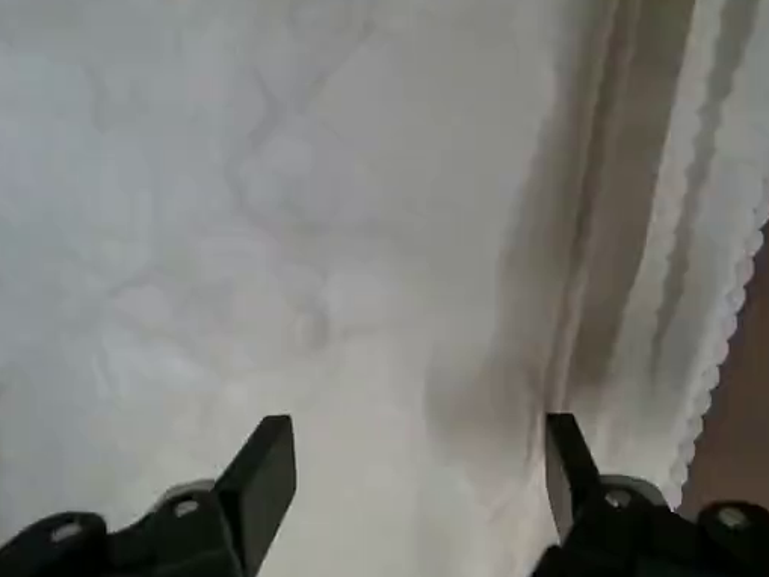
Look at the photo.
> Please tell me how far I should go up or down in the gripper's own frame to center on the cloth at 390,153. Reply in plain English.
The gripper's vertical error to the cloth at 390,153, expressed in its own frame, is 7.3 cm up.
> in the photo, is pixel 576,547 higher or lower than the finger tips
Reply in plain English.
In the photo, pixel 576,547 appears lower than the finger tips.
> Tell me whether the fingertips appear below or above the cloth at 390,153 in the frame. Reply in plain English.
The fingertips appear below the cloth at 390,153 in the frame.
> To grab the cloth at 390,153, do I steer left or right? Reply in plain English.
With respect to the fingers, the cloth at 390,153 is located on the left.
